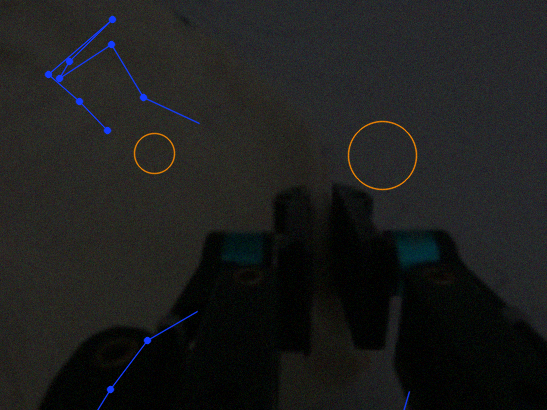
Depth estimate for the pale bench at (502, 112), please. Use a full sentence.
Along the camera's viewing axis, the pale bench at (502, 112) is 15 cm out.
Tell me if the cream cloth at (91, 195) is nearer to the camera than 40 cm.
yes
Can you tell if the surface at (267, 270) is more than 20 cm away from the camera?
no
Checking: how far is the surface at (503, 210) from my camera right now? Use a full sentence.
The camera depth at the surface at (503, 210) is 13 cm.
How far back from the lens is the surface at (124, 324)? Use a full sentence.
The distance from the camera to the surface at (124, 324) is 13 cm.
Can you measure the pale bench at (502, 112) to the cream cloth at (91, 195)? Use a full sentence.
The distance from the pale bench at (502, 112) to the cream cloth at (91, 195) is 17 cm.
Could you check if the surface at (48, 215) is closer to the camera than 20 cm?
yes
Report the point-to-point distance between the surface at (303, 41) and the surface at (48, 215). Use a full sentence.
The distance from the surface at (303, 41) to the surface at (48, 215) is 14 cm.
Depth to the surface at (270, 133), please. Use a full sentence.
In camera coordinates, the surface at (270, 133) has a depth of 16 cm.
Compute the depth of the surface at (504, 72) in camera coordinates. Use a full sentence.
Looking through the camera, the surface at (504, 72) is about 16 cm away.
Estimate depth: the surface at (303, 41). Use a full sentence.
The surface at (303, 41) sits 18 cm from the camera.
